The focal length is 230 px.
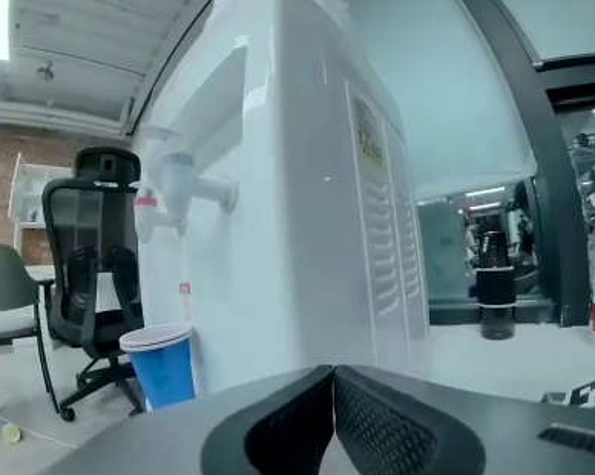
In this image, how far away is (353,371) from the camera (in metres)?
0.092

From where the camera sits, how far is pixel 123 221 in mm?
896

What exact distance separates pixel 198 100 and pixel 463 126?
74.4cm

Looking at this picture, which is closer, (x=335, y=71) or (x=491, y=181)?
(x=335, y=71)

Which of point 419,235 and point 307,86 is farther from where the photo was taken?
point 419,235

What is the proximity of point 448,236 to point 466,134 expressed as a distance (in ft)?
1.182

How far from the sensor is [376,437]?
0.209 feet

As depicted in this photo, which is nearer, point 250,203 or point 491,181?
point 250,203

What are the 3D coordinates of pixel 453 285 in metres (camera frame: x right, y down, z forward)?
(0.576, 0.176, 0.731)

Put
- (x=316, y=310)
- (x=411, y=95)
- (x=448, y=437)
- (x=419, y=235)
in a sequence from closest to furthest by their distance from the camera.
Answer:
1. (x=448, y=437)
2. (x=316, y=310)
3. (x=419, y=235)
4. (x=411, y=95)

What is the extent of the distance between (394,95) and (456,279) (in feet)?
2.365

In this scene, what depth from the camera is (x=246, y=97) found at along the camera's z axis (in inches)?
5.07

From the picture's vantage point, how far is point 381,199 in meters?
0.200

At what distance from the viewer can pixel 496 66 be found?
47.8 cm

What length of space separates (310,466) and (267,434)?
0.037 m

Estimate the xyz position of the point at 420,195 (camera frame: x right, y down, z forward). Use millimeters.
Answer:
(393, -142, 676)

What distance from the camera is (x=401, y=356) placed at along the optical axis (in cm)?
18.8

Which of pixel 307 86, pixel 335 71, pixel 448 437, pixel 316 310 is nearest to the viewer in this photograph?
pixel 448 437

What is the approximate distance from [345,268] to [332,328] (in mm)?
38

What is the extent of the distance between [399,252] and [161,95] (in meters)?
0.355

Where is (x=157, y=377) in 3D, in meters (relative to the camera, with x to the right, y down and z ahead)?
(-0.134, 0.126, 0.180)

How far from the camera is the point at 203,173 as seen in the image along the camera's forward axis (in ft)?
0.746

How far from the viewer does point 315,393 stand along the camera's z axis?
0.268 feet
